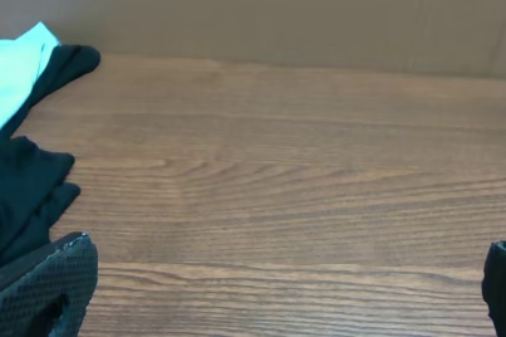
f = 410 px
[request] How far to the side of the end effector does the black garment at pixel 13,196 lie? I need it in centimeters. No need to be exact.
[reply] 21 cm left
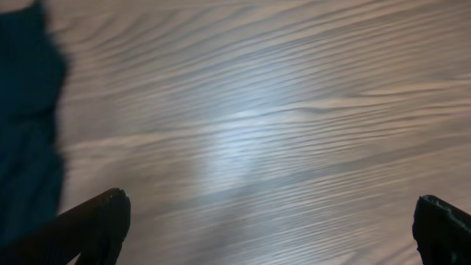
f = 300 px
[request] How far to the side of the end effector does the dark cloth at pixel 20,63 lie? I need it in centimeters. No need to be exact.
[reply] 22 cm left
